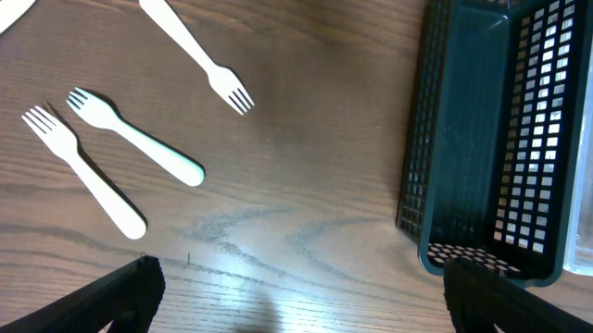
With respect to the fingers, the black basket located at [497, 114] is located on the right.
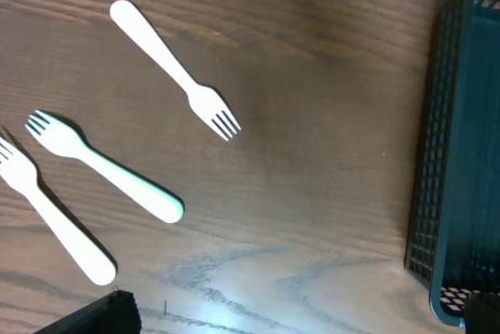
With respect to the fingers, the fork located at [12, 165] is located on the left.
